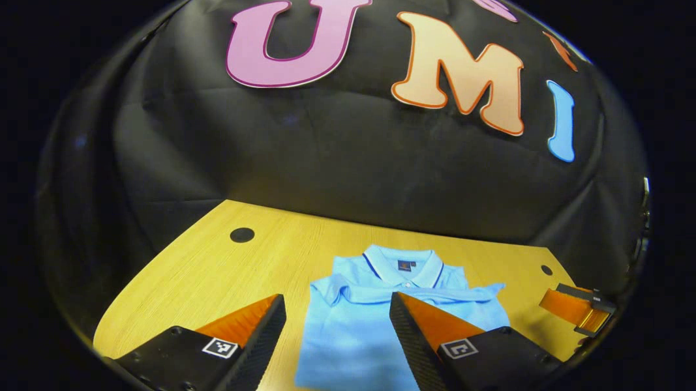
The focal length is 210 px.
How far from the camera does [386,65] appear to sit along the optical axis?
0.32m

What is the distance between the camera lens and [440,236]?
46.7 centimetres

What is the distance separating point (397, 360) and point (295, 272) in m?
0.22

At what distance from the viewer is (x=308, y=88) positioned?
35.3cm

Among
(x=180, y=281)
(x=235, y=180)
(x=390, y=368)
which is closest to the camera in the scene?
(x=390, y=368)

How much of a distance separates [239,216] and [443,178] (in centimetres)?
46.7

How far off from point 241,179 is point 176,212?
0.27 m

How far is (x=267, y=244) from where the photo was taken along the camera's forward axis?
361mm

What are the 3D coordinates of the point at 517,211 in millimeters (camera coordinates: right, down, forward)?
(435, 33, 403)

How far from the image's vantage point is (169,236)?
493 millimetres

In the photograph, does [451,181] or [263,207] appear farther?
[263,207]

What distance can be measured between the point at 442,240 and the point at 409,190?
16.2 centimetres

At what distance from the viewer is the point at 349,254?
0.38m

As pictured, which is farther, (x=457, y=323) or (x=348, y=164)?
(x=348, y=164)

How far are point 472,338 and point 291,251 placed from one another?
0.34m

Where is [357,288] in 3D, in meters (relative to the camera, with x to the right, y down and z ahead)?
(0.016, 0.156, 0.282)

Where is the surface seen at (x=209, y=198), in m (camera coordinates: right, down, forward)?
(-0.373, 0.000, 0.474)

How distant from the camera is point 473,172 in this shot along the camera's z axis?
40.2 cm

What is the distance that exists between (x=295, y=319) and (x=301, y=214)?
301mm

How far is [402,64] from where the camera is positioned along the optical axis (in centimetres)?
31.6

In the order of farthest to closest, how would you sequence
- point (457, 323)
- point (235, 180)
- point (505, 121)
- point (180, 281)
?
point (235, 180) → point (505, 121) → point (180, 281) → point (457, 323)

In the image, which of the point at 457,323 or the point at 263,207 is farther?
the point at 263,207

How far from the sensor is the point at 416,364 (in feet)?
0.23
